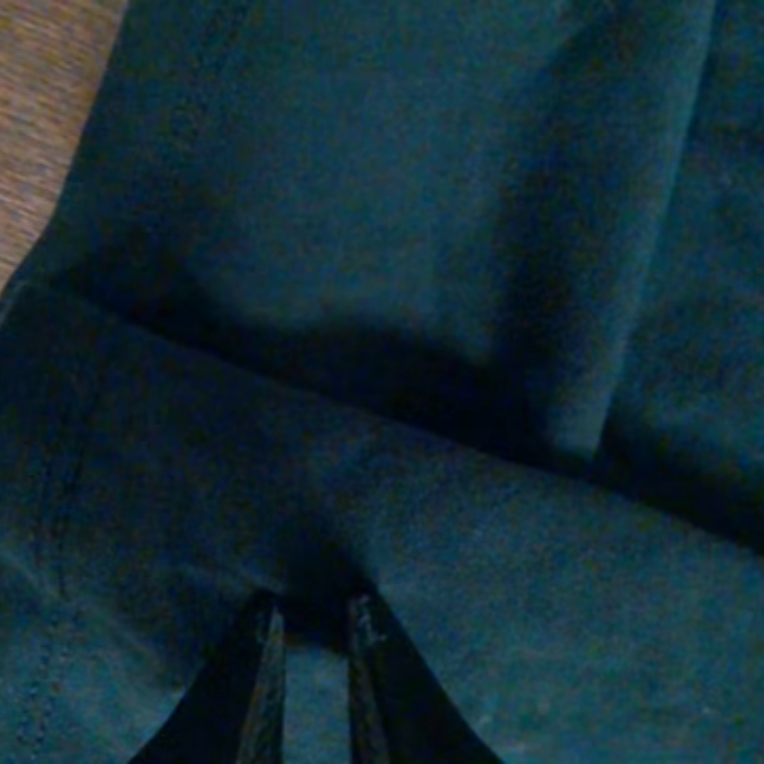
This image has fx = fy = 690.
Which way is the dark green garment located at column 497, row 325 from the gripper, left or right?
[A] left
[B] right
B
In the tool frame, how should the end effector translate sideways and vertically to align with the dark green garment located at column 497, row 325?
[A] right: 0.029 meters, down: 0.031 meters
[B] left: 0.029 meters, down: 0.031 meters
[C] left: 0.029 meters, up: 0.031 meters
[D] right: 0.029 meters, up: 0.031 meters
D
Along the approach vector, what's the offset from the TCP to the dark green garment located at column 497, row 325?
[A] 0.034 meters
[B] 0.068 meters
A
